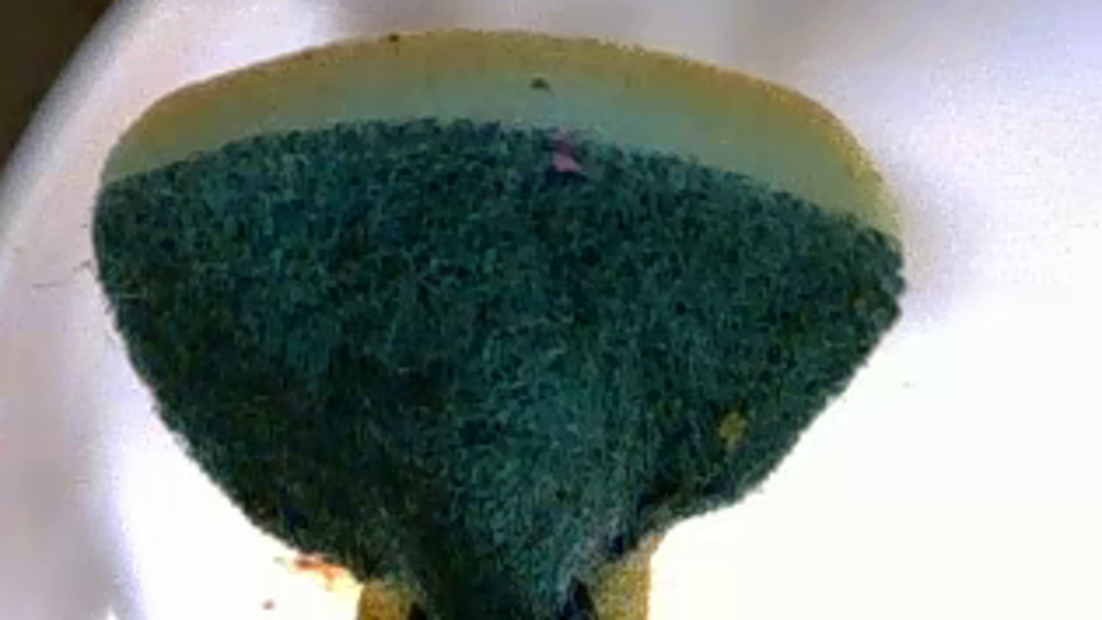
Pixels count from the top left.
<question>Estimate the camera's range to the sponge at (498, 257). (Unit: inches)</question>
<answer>3.1 in.</answer>
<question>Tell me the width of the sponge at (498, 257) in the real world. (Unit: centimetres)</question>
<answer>4.8 cm.</answer>
